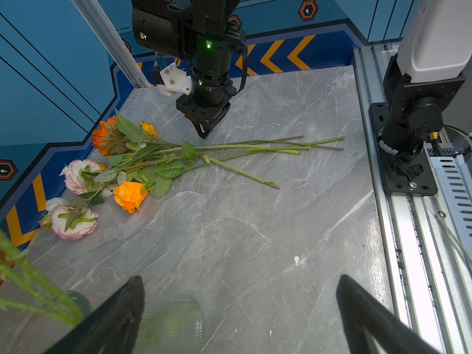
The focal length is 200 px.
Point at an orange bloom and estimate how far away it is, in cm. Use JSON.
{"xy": [129, 196], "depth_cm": 40.5}
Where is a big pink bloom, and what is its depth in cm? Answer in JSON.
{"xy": [75, 183], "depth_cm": 41.1}
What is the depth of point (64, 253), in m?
0.418
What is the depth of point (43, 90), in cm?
50.1
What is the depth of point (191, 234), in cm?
37.3
